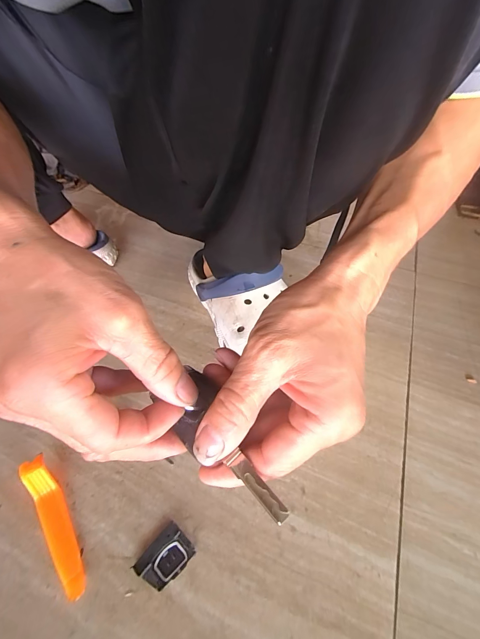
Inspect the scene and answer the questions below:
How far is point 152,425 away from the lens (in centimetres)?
16.2

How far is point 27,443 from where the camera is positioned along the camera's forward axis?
0.977 ft

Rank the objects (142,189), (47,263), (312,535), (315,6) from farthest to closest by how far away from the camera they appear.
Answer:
(142,189) → (312,535) → (47,263) → (315,6)

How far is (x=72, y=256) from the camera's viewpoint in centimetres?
15.3

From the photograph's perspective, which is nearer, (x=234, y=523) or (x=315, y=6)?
(x=315, y=6)

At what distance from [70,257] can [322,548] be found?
279 millimetres

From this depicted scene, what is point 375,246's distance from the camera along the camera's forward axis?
18.5cm

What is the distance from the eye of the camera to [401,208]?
0.20 meters

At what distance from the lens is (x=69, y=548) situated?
240mm

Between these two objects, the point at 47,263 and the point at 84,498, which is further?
the point at 84,498

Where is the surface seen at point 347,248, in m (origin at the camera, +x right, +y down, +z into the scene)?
(0.066, -0.043, 0.187)

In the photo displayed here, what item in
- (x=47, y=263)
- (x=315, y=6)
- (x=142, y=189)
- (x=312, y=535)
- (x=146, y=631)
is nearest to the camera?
(x=315, y=6)

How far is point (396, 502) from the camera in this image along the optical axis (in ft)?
0.89

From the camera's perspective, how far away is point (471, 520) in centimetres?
26.3

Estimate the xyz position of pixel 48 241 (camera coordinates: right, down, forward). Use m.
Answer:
(-0.096, -0.039, 0.154)

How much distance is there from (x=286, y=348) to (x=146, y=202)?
35.0 centimetres

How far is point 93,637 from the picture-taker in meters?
0.21

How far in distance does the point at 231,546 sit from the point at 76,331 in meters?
0.22

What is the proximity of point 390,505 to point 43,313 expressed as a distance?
30.6 cm

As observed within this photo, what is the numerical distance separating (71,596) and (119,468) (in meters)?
0.09

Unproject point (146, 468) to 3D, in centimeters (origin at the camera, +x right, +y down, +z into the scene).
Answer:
(-8.7, 13.8, 28.5)

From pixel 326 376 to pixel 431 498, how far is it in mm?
223

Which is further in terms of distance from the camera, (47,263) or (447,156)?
(447,156)
